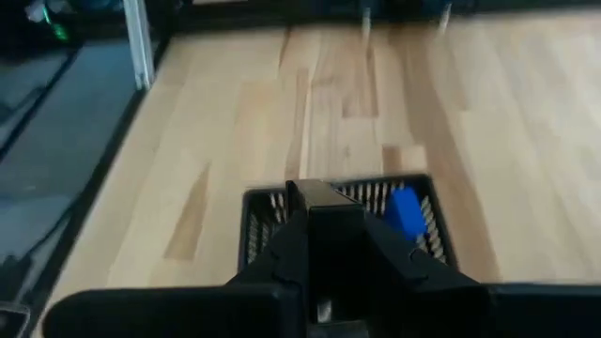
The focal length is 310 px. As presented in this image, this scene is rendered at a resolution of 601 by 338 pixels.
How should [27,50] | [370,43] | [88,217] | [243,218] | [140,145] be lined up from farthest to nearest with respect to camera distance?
[27,50] > [370,43] > [140,145] > [88,217] > [243,218]

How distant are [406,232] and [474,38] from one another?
0.323 metres

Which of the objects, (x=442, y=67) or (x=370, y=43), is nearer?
(x=442, y=67)

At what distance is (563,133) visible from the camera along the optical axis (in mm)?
308

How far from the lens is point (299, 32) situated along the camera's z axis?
446 mm

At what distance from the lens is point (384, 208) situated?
26.5 centimetres

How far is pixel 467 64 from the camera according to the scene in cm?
37.5

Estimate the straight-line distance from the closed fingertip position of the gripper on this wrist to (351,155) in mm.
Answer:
221

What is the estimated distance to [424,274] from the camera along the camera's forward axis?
0.062 metres

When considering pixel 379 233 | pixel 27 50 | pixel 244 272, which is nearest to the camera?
pixel 244 272

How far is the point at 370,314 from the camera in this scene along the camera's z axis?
0.079 metres

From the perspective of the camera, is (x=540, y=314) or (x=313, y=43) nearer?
(x=540, y=314)

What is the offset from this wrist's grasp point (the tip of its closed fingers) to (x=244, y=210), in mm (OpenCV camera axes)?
(-60, 15, 135)

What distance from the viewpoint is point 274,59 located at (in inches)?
16.59

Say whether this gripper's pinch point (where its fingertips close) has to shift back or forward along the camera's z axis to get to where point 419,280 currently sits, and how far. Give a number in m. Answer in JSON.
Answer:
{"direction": "back", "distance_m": 0.050}

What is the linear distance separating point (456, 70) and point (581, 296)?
0.393 metres

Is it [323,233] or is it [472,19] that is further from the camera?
[472,19]

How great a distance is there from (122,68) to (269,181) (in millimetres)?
318

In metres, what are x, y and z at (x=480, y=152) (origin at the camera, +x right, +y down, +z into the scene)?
(0.177, -0.017, 0.308)

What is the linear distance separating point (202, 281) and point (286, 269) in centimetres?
23.9

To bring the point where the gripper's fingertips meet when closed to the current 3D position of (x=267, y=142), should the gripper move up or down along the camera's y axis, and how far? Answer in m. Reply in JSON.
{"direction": "up", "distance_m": 0.049}

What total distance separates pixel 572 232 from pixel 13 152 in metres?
0.621

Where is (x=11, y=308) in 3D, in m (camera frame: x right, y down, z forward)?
(-0.243, 0.115, 0.249)

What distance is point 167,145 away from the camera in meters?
0.362

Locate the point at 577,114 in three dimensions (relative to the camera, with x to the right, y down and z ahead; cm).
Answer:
(28.6, -5.8, 31.9)

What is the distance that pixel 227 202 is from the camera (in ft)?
1.022

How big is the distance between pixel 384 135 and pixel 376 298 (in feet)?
0.904
